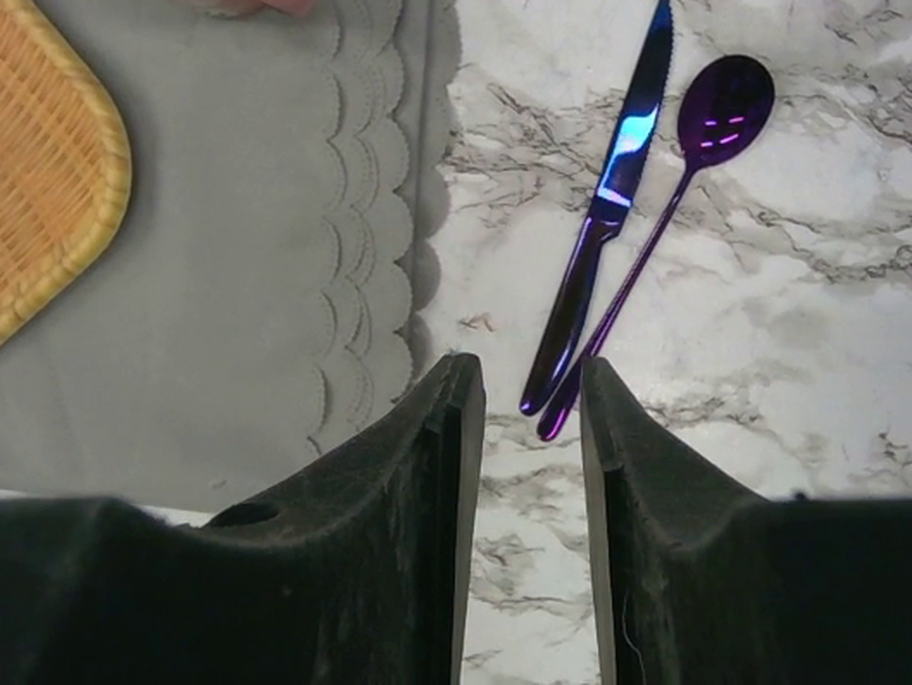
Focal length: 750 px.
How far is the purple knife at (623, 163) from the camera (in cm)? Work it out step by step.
Actual size ≈ 20.1 cm
Endpoints: (538, 409), (671, 25)
Apparent size = √((671 − 538)² + (409 − 25)²) = 406 px
Depth = focal length × actual size / apparent size = 750 × 20.1 / 406 = 37.1 cm
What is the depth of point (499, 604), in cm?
39.8
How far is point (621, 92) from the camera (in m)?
0.364
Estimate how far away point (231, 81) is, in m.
0.363
